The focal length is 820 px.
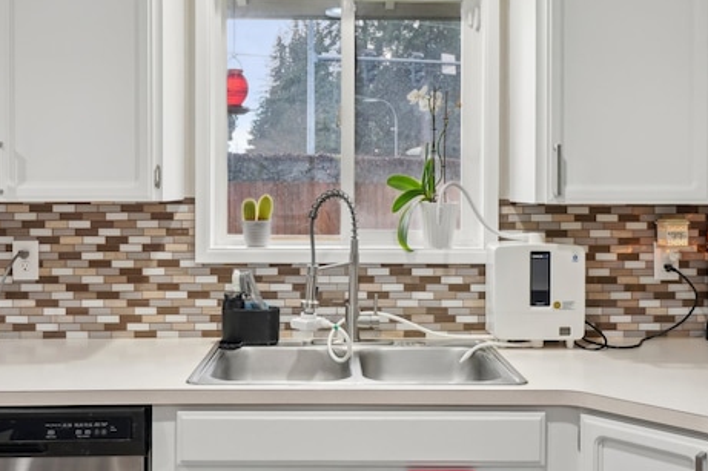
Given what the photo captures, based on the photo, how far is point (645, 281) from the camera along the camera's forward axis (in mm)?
2675

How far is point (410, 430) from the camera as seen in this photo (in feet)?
6.55

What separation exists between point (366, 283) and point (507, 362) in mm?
573

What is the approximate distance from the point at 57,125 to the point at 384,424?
3.94 feet

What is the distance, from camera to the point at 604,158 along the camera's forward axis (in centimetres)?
231

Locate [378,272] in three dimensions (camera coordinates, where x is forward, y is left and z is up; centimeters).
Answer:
(266, -8, -12)

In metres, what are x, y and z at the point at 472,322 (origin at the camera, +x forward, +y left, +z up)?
(2.67, -0.38, -0.28)

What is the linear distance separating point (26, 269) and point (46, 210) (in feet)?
0.64

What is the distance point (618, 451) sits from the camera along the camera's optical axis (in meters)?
1.95

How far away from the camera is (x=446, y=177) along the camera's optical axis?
9.05 ft

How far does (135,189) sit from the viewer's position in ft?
7.44

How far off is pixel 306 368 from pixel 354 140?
776 mm

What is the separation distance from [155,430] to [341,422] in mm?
451

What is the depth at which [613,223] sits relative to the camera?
2658 millimetres

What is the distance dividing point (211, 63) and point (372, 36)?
54 centimetres

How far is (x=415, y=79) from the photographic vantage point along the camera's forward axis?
108 inches

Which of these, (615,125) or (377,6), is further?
(377,6)

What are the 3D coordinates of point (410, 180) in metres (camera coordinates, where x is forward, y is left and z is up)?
(2.63, -0.18, 0.18)

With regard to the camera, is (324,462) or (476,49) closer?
(324,462)

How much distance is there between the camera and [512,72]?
259 cm

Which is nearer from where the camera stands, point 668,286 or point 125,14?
point 125,14
